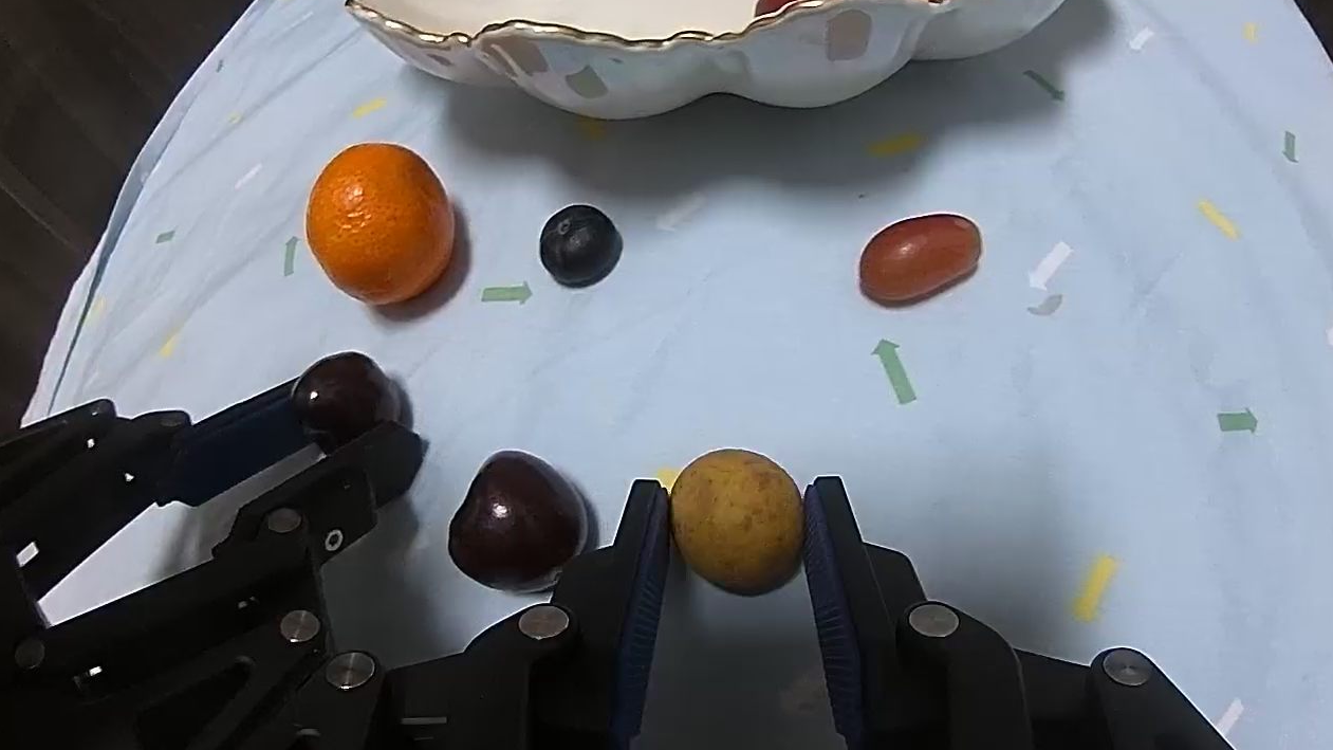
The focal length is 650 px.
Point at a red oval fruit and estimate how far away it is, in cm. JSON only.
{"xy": [922, 255], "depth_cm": 14.5}
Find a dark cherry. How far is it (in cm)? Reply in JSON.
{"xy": [522, 523], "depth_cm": 11.9}
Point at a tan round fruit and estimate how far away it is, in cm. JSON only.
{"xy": [734, 498], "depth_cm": 11.2}
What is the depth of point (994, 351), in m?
0.143
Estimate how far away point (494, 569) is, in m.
0.119
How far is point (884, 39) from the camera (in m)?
0.124
